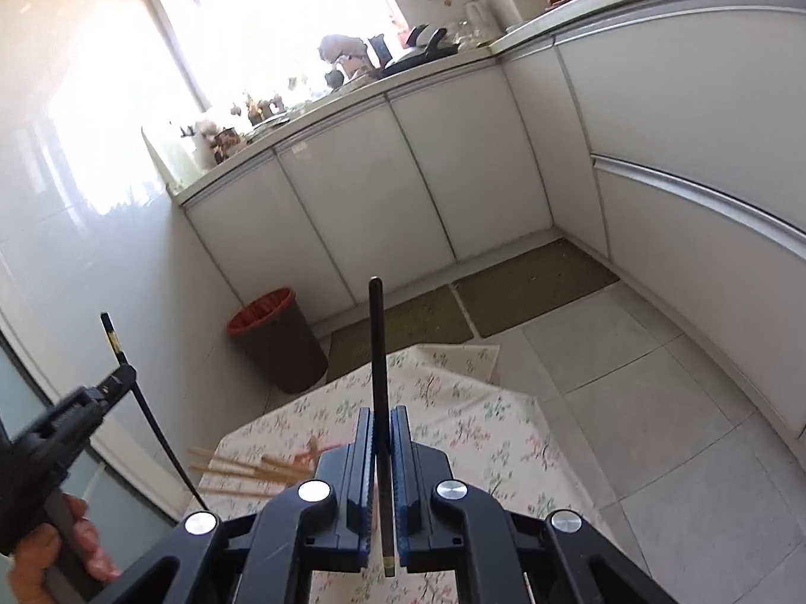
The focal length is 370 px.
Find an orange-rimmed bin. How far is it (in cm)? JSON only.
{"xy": [272, 330], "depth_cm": 110.1}
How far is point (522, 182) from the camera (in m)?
1.149
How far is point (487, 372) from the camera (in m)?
0.680
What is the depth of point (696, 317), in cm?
57.0
